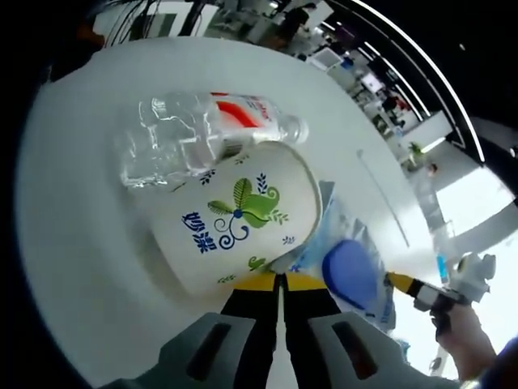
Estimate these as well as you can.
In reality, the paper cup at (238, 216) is 5.4 cm wide.
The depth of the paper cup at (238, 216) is 6.8 cm.
